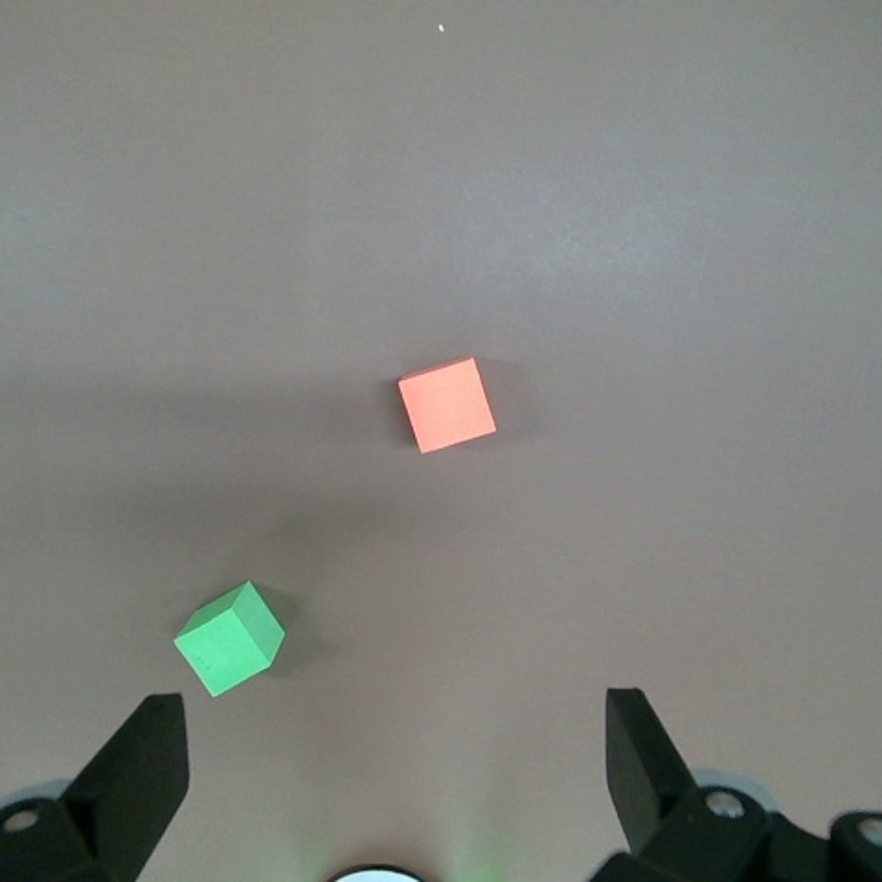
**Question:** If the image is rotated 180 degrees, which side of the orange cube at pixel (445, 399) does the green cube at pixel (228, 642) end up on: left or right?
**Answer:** Right.

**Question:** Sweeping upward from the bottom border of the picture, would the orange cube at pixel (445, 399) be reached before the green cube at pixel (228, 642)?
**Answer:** No.

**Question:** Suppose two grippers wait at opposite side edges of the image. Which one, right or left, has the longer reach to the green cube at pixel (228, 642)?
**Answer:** Right.

